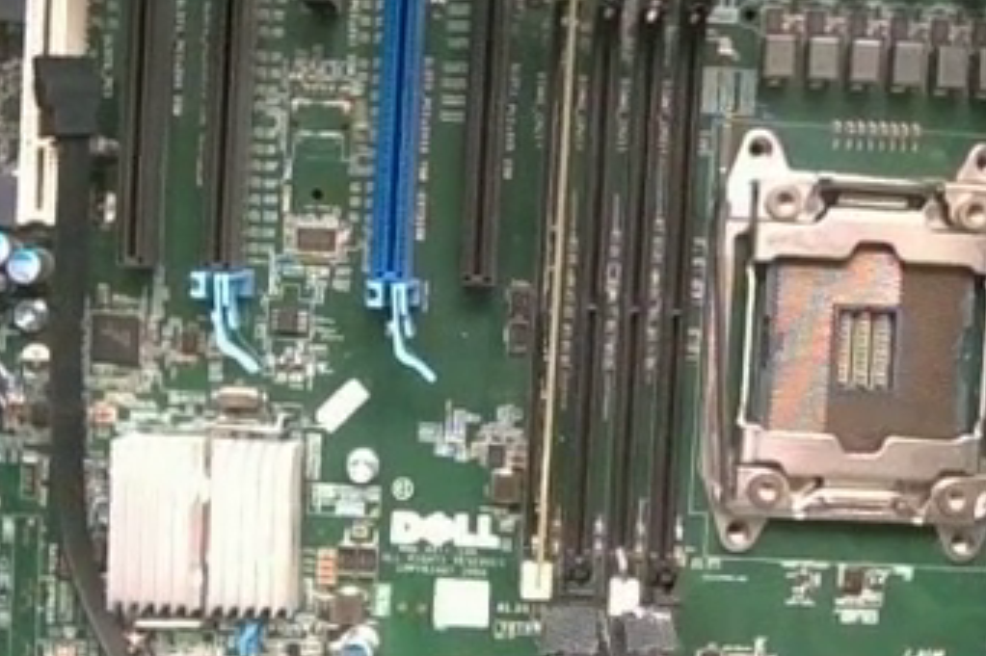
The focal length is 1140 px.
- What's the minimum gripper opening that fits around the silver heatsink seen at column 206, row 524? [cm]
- about 4.6 centimetres
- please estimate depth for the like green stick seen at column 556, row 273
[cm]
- about 27.6 centimetres
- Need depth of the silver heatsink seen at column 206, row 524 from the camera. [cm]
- about 27.3 centimetres
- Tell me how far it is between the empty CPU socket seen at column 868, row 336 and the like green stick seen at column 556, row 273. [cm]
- about 7.9 centimetres
